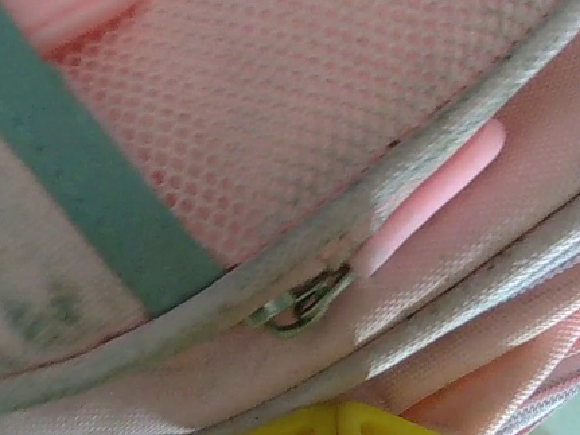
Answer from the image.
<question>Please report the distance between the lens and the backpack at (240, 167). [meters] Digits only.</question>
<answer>0.076</answer>
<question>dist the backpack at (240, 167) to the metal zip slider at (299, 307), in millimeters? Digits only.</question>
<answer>22</answer>
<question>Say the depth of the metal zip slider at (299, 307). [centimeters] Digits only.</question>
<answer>7.8</answer>
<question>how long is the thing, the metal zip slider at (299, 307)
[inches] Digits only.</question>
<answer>0.6</answer>
